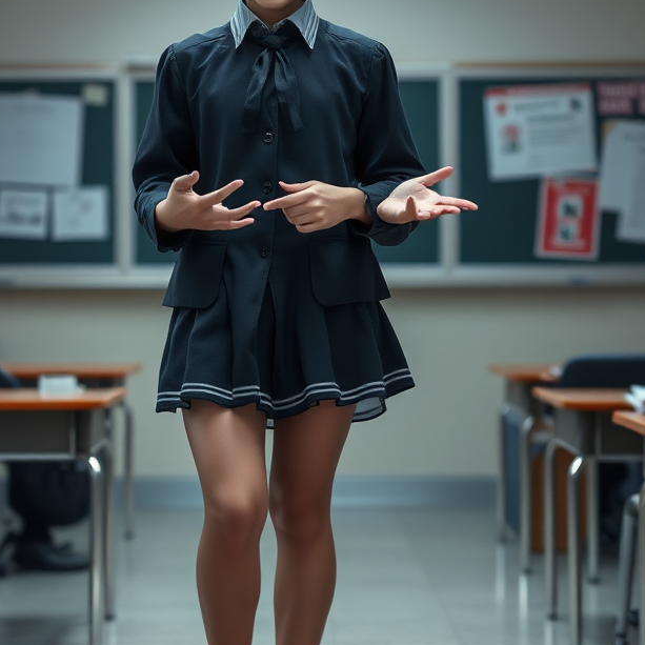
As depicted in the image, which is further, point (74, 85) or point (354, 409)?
point (74, 85)

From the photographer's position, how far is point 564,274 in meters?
5.49

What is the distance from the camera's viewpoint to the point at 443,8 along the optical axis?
544 centimetres

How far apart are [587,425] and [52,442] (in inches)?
53.3

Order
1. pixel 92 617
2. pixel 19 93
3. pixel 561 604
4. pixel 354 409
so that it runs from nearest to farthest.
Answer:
pixel 354 409 → pixel 92 617 → pixel 561 604 → pixel 19 93

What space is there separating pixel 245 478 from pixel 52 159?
3705 millimetres

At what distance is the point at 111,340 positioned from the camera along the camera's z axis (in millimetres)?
5494

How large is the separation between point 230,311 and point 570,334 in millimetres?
3771

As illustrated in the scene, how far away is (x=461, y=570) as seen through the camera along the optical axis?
4232 millimetres

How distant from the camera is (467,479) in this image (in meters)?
5.58

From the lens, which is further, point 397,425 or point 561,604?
point 397,425

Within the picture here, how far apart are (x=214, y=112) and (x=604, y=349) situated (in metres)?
3.86

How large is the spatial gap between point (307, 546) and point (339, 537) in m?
2.71

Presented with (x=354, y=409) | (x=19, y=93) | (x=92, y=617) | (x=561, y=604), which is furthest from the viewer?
(x=19, y=93)

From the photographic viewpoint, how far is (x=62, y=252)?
17.8ft

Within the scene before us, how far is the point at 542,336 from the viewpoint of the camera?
555 cm

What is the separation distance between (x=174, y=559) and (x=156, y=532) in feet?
1.72

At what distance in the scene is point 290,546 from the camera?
6.98 feet

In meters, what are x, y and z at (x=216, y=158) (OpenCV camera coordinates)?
(-0.18, -0.28, 2.04)

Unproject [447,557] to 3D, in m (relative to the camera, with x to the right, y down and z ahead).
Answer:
(0.46, 0.86, 4.45)

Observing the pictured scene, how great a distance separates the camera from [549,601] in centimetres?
360

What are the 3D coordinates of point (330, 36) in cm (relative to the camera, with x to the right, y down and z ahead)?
(1, -50, 210)
